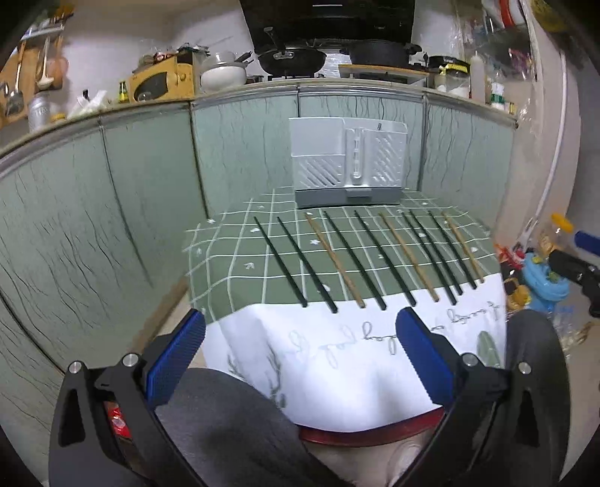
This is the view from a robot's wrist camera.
From this vantage point, how far off is the green checked cloth located at (x=233, y=262)? (Unit: millimeters)
Answer: Depth: 319 mm.
From this vantage point, how far off is the surface at (x=482, y=201)? (Unit: millimeters)
Answer: Depth: 717 mm.
From this vantage point, how far off is the surface at (x=118, y=195)? (Unit: millimeters)
Answer: Depth: 505 mm.
From this vantage point, how far off is the surface at (x=300, y=326)? (Unit: millimeters)
Answer: Depth: 227 mm.
From this vantage point, how far off is the surface at (x=121, y=216)? (Unit: millimeters)
Answer: Depth: 528 mm.
From this vantage point, how far off is the surface at (x=278, y=411)? (Unit: millimeters)
Answer: Depth: 191 mm.
Can you tell me whether the surface at (x=425, y=165) or the surface at (x=365, y=80) is closer to the camera?
Answer: Looks like the surface at (x=365, y=80).
